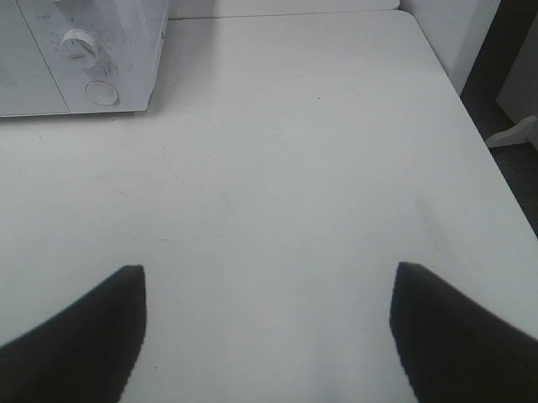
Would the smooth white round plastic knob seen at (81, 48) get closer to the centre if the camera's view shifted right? no
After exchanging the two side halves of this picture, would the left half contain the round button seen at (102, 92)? no
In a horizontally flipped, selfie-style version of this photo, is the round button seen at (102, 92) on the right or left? right
